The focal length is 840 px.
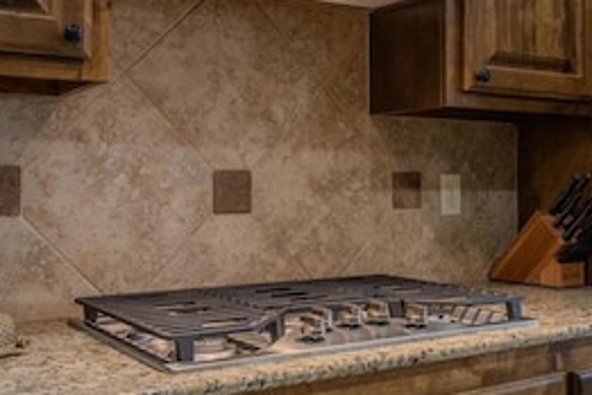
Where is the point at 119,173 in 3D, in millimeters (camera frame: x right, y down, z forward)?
(-375, -52, 1804)

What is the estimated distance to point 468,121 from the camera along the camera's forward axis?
2350mm

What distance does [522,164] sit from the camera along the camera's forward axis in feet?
8.01

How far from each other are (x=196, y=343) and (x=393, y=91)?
98cm

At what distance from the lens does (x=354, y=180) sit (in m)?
2.15

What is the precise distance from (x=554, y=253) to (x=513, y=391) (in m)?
0.73

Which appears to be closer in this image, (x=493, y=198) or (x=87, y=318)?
(x=87, y=318)

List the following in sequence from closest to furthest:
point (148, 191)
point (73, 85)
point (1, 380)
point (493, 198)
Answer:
1. point (1, 380)
2. point (73, 85)
3. point (148, 191)
4. point (493, 198)

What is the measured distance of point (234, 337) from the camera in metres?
1.37

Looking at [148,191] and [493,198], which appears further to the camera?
[493,198]

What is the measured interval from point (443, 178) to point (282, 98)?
1.83 ft

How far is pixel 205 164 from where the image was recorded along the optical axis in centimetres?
191

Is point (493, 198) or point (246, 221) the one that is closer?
point (246, 221)

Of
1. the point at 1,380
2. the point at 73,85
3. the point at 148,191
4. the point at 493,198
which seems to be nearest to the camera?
the point at 1,380

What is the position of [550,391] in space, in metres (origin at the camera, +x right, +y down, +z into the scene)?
(0.47, 0.36, 1.56)

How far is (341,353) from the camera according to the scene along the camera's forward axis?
133 cm

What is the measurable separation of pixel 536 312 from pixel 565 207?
0.50m

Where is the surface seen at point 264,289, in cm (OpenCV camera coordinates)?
(-7, 20, 188)

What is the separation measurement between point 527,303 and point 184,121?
2.90ft

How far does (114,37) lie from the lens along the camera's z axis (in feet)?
5.87

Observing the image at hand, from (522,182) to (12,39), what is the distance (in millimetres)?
1569

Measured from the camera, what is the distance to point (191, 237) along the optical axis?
1.91 metres

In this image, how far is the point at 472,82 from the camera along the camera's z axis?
1.94 meters
